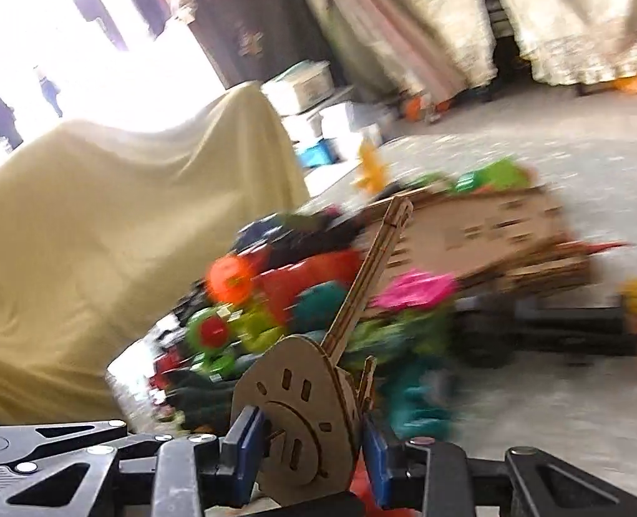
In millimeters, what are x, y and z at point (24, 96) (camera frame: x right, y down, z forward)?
(-1725, -1017, 2265)

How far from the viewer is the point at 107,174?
4.023 ft

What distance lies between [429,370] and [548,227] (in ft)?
0.431

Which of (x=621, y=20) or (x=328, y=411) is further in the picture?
(x=621, y=20)

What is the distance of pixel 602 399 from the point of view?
0.766ft

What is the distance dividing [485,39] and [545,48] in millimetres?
285

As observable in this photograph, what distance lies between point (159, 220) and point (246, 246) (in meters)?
0.609

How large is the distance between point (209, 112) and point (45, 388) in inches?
29.07

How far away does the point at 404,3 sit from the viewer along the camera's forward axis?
6.430 ft

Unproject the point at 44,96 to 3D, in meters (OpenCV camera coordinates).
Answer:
(-1.618, -1.014, 2.337)

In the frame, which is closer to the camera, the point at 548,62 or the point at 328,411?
the point at 328,411

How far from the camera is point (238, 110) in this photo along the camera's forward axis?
1029mm

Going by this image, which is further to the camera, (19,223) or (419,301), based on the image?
(19,223)

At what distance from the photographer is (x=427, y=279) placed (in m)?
0.299

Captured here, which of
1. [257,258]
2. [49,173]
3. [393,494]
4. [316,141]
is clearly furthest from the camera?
[316,141]

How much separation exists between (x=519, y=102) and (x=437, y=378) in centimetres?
190.0

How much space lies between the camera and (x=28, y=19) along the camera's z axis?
7.002 feet

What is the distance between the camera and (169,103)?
2.203 metres

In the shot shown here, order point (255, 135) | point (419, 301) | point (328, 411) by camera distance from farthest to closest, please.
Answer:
point (255, 135), point (419, 301), point (328, 411)

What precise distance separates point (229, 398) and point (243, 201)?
730mm

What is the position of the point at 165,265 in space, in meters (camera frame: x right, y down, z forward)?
(-0.309, 0.011, 0.915)

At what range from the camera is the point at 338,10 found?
2.204 metres

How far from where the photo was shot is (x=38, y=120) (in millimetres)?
2325
